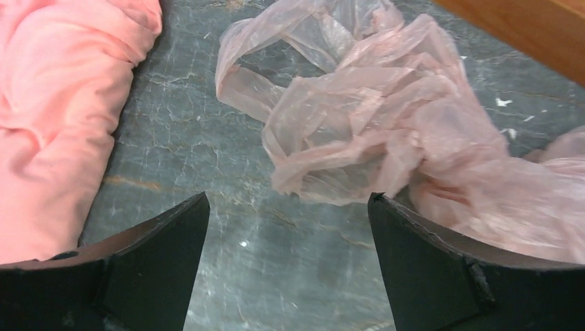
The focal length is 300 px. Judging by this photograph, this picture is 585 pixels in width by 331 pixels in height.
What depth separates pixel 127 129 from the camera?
0.243 metres

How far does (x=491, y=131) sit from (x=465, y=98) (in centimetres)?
3.5

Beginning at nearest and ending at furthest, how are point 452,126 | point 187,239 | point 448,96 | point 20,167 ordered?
point 187,239
point 452,126
point 448,96
point 20,167

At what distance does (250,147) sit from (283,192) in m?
0.044

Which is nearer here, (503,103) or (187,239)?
(187,239)

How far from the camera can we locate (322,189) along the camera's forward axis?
0.700 ft

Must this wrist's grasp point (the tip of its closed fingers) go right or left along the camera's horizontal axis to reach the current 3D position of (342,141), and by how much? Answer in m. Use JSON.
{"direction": "right", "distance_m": 0.036}

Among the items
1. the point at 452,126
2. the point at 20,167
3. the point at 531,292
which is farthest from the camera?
the point at 20,167

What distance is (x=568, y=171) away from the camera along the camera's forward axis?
0.160 meters

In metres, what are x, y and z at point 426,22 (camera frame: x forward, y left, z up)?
(0.191, -0.088, 0.093)

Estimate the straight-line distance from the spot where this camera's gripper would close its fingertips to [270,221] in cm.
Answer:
8.2

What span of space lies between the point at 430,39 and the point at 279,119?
0.367ft

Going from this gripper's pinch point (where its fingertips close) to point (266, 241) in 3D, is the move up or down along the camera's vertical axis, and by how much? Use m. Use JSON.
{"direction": "down", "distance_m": 0.040}

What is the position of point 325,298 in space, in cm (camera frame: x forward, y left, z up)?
(21.7, -2.6, -9.7)

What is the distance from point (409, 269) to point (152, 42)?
9.58 inches

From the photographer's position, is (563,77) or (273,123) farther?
(563,77)

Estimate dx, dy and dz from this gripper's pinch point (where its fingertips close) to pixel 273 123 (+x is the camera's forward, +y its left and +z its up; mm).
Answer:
(54, 10, 46)

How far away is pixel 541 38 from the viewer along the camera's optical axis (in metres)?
0.215

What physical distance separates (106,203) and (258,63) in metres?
0.166

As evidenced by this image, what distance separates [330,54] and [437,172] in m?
0.127

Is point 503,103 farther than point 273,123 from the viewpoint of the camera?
Yes

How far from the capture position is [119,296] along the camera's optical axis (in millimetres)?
73

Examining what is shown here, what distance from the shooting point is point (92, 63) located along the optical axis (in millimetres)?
216

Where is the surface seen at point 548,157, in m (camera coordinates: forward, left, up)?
(0.186, -0.162, 0.006)

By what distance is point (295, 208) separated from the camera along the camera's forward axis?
22.7cm

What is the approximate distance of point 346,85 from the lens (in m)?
0.197

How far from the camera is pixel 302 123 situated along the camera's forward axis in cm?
20.1
